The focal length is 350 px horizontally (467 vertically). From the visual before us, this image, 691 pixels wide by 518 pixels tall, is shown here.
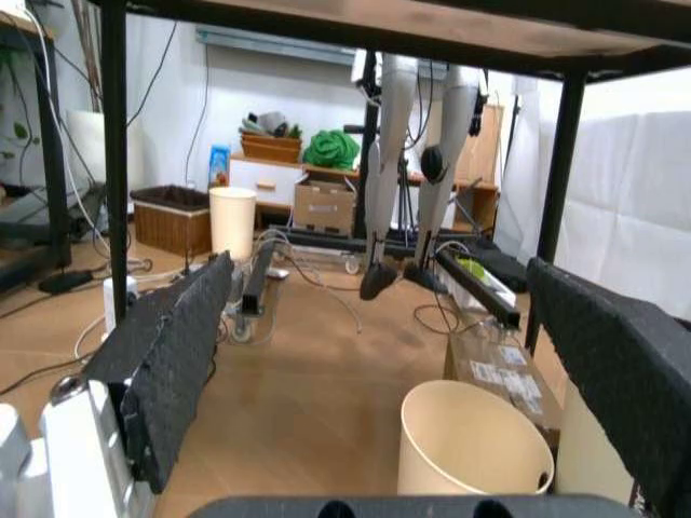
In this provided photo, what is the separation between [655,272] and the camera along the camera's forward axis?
1.328 metres

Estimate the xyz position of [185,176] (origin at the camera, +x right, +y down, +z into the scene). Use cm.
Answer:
(-117.9, -45.4, 258.3)

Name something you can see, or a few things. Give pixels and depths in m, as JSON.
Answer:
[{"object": "cream round bin", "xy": [475, 440], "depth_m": 0.639}]

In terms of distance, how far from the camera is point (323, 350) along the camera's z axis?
127.1 centimetres

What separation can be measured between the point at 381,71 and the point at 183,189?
1575 millimetres

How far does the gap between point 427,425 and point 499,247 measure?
206.8 cm

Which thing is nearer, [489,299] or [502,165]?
[489,299]

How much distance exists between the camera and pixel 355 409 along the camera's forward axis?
39.98 inches

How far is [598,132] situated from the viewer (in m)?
1.605

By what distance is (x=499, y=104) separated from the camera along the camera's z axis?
2.367m

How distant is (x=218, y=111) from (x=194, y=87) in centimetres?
19.7

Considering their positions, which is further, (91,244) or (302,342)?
(91,244)

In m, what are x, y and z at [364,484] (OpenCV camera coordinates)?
(0.047, 0.390, 0.798)

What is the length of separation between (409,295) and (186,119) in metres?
1.855

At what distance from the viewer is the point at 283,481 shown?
0.776 metres

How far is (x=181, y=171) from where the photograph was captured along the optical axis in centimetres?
257.1

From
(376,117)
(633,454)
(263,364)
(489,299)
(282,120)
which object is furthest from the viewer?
(282,120)

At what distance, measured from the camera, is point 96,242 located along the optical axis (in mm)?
1886
